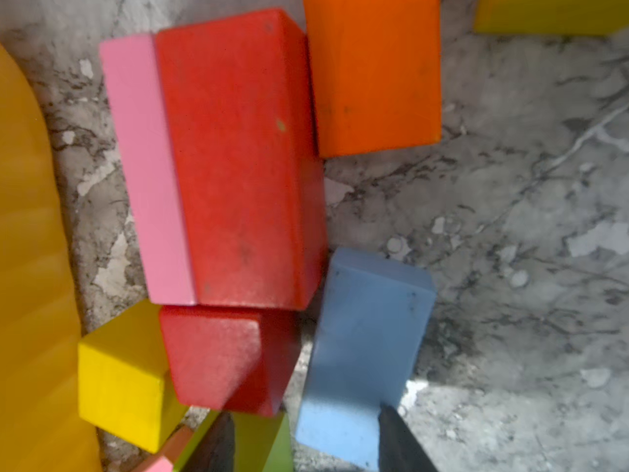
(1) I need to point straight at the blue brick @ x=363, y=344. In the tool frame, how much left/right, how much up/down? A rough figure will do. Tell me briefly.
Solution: Shift 15 mm right and 23 mm up.
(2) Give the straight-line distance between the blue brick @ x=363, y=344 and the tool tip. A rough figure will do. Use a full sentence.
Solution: From the fingertips, the distance to the blue brick @ x=363, y=344 comes to 29 mm.
